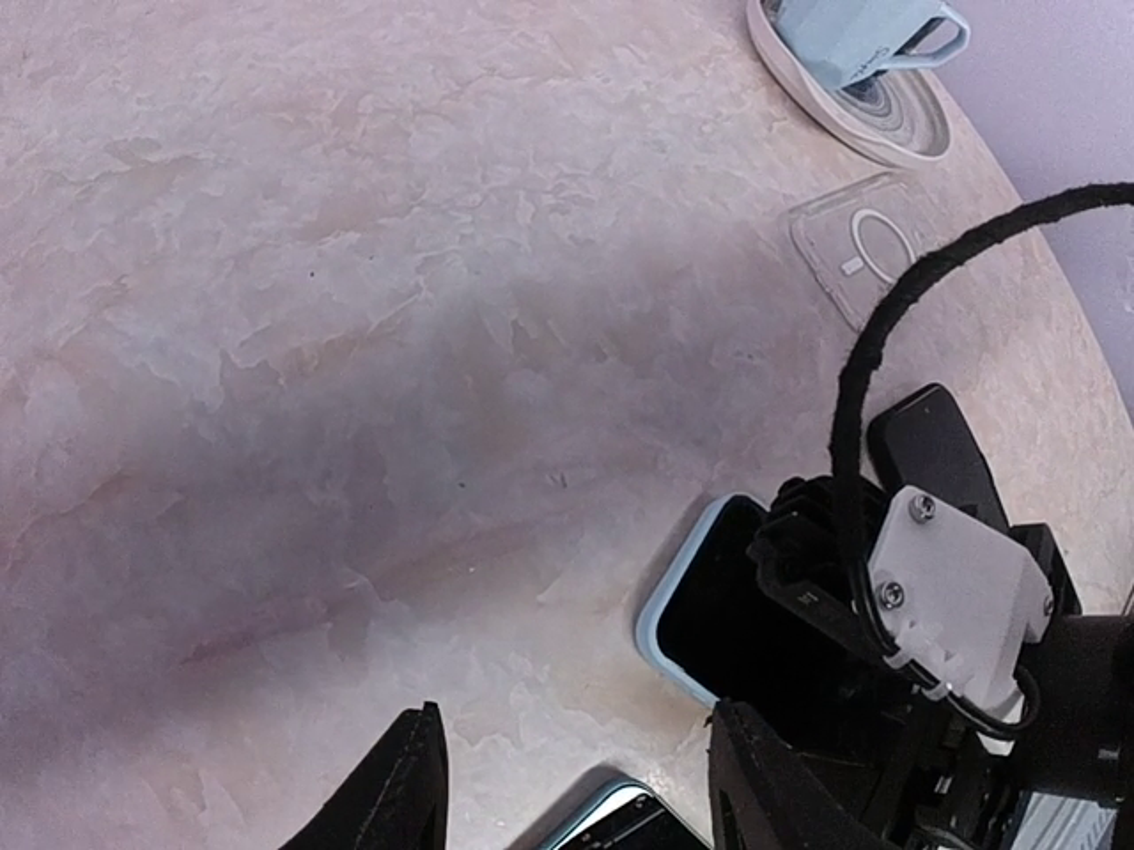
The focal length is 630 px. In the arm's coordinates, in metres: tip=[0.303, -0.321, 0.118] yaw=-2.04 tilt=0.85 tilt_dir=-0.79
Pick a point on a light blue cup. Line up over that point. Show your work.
Light blue cup: pixel (844, 39)
Spot straight below the gripper: (464, 687)
Error right in the image ≈ 0.196 m
Error up in the image ≈ 0.334 m
Image right, in the arm's axes = (cos(yaw), sin(yaw)) = (cos(-2.04), sin(-2.04)) = (-0.452, -0.892)
Image up, in the arm's axes = (-sin(yaw), cos(yaw)) = (0.892, -0.452)
Move = error right × image right + error up × image up = 0.196 × (-0.452, -0.892) + 0.334 × (0.892, -0.452) = (0.209, -0.326) m
Target = tip + move = (0.303, -0.321) + (0.209, -0.326) = (0.512, -0.647) m
Distance to move = √(0.209² + (-0.326)²) = 0.387 m
Lined up before the move (within 0.02 m)? 0.387 ≥ 0.02, so no
